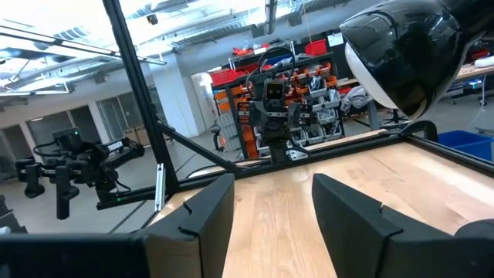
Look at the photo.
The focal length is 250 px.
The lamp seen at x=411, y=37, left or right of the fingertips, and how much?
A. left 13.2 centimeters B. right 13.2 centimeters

B

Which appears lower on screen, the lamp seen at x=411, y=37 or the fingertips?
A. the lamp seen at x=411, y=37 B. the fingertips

B

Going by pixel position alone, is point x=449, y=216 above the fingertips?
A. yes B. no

B

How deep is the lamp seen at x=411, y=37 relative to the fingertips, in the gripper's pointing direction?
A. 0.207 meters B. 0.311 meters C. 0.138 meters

C

